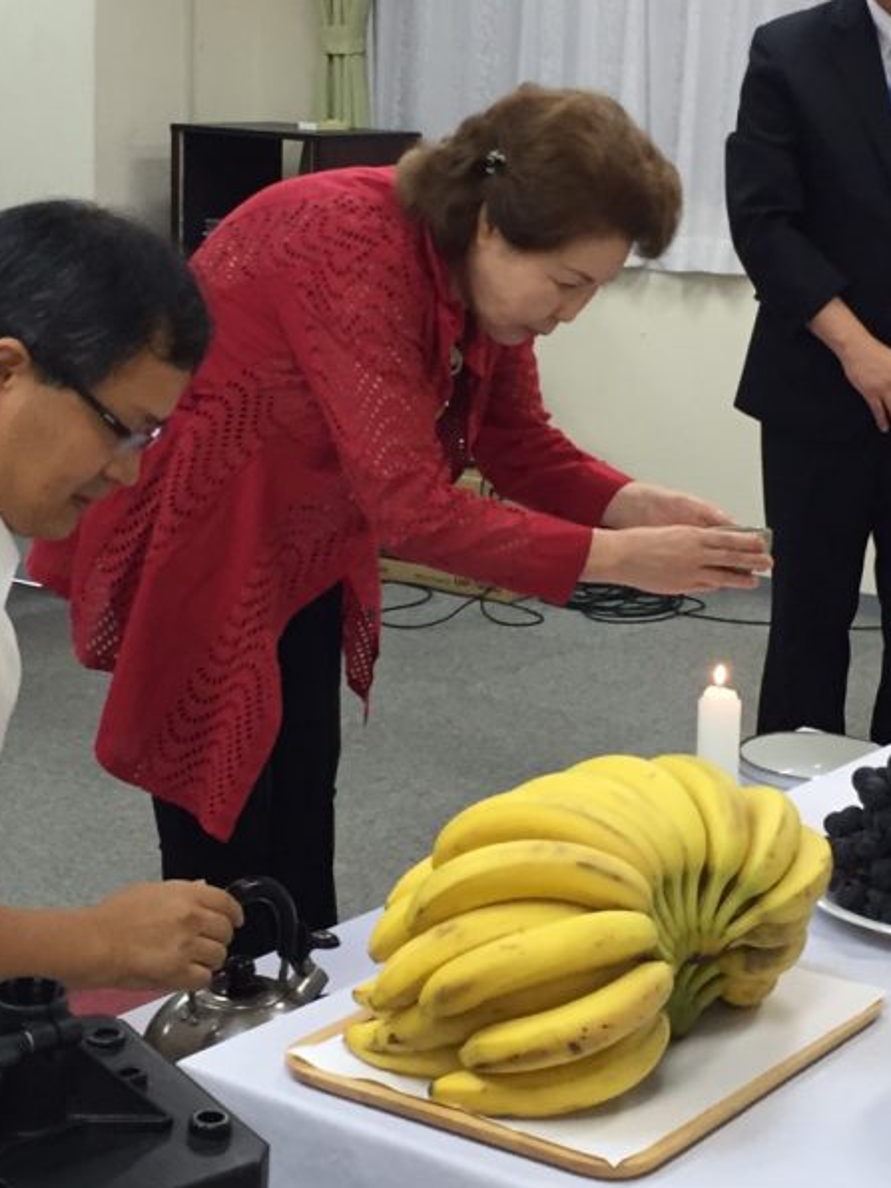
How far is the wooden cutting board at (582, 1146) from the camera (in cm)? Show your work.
Opposite edges: (284, 1067), (884, 1003)
Actual size ~ 36.0 cm
Size in pixels = sqrt((884 - 284)**2 + (1067 - 1003)**2) = 603 px
Focal length ~ 2180 px
Depth = focal length * actual size / size in pixels = 2180 * 36.0 / 603 = 130.1 cm
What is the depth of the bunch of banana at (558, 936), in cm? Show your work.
Opposite edges: (374, 1068), (781, 793)
Actual size ~ 29.8 cm
Size in pixels = sqrt((781 - 374)**2 + (1068 - 793)**2) = 491 px
Depth = focal length * actual size / size in pixels = 2180 * 29.8 / 491 = 132.3 cm
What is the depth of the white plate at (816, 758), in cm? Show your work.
Opposite edges: (739, 765), (875, 749)
Actual size ~ 16.7 cm
Size in pixels = sqrt((875 - 739)**2 + (765 - 749)**2) = 137 px
Depth = focal length * actual size / size in pixels = 2180 * 16.7 / 137 = 265.7 cm
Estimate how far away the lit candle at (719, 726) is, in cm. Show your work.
Opposite edges: (723, 662), (719, 769)
Actual size ~ 9.6 cm
Size in pixels = sqrt((723 - 719)**2 + (769 - 662)**2) = 107 px
Depth = focal length * actual size / size in pixels = 2180 * 9.6 / 107 = 195.6 cm
